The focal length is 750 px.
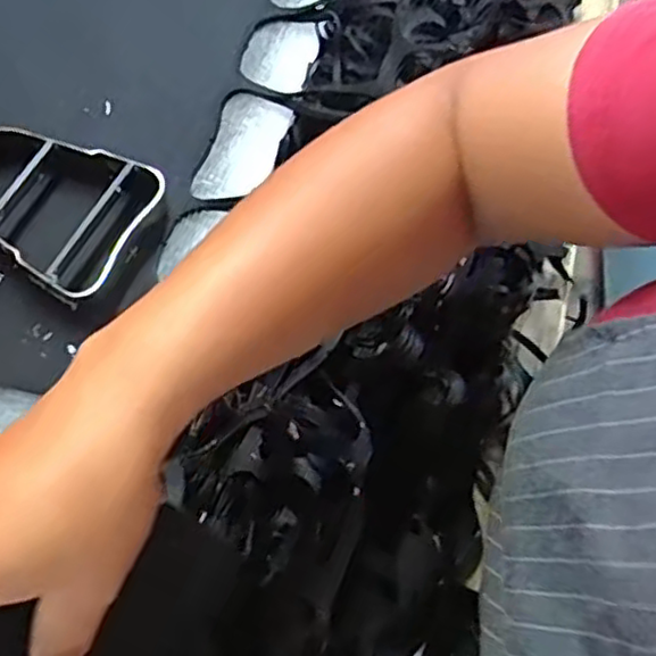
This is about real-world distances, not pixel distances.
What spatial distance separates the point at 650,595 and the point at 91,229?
378mm

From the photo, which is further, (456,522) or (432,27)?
(432,27)

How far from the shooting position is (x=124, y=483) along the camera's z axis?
0.868ft

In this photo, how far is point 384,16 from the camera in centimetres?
55.5

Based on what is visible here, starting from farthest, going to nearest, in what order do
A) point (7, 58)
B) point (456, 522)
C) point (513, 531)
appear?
point (7, 58) > point (456, 522) > point (513, 531)

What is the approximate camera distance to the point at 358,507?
419mm

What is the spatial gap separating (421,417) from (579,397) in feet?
0.536

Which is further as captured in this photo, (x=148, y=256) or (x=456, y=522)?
(x=148, y=256)

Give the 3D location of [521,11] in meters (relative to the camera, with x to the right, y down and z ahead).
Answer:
(0.147, -0.241, 0.575)

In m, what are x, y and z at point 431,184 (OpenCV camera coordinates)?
(0.046, -0.064, 0.339)

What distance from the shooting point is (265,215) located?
0.322 m

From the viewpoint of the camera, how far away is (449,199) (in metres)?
0.348

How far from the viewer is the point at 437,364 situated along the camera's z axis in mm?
465

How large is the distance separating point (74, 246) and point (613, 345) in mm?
331

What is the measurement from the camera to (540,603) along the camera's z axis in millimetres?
292

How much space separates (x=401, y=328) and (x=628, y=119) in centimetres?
22.8

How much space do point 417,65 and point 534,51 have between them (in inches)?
7.90

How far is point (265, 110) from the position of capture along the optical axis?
1.845 feet

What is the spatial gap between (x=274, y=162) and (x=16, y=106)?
0.199 m

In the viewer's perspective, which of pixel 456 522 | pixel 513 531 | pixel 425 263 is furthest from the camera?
pixel 456 522

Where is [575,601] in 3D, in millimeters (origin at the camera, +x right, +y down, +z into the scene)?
(86, 95, 279)

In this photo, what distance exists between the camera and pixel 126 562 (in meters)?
0.277

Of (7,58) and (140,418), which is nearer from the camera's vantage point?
(140,418)
